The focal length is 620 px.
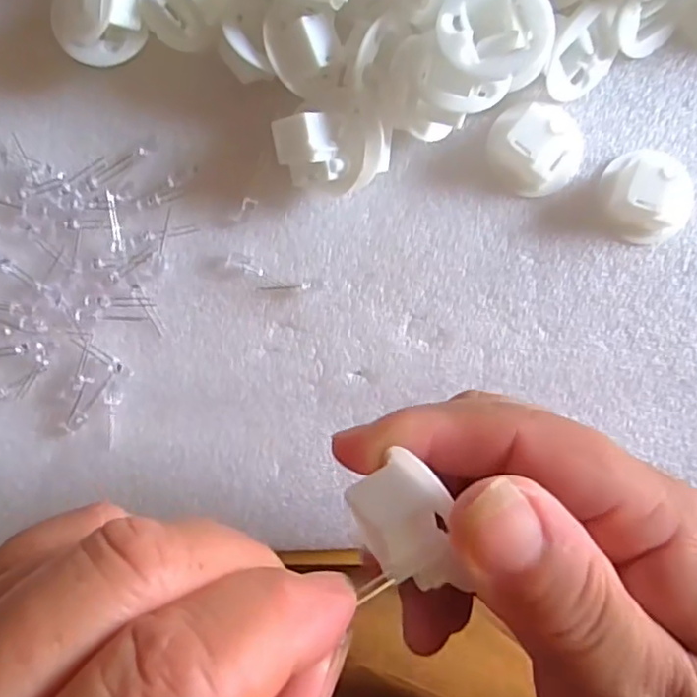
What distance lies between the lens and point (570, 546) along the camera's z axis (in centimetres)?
11.6

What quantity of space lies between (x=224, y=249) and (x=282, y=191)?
2.9 cm

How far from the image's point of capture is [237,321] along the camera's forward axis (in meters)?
0.225

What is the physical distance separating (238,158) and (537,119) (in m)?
0.104

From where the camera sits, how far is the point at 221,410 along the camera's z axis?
0.225m

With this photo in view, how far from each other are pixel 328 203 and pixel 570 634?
0.520 feet

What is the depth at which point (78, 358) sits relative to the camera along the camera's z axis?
0.222 m

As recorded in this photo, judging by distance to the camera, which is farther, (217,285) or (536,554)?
(217,285)

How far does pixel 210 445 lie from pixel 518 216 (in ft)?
0.455

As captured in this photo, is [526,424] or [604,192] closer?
[526,424]

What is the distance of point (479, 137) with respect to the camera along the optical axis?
0.735 feet

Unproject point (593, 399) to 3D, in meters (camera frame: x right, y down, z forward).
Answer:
(0.088, 0.018, 0.227)

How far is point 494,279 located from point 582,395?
0.053m

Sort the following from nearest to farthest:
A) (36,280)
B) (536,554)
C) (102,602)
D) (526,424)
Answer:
(102,602) → (536,554) → (526,424) → (36,280)

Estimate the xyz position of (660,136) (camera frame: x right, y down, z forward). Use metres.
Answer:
(0.112, -0.077, 0.225)

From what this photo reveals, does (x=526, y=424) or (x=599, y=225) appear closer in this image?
(x=526, y=424)

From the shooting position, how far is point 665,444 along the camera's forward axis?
22.7 cm

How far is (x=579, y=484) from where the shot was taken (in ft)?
0.419

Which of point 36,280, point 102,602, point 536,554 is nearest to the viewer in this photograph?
point 102,602

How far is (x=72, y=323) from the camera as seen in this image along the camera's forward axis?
222mm

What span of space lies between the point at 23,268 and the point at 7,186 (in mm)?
29

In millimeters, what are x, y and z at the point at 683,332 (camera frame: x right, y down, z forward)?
(121, -6, 227)

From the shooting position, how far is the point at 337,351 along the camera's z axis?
0.739 ft
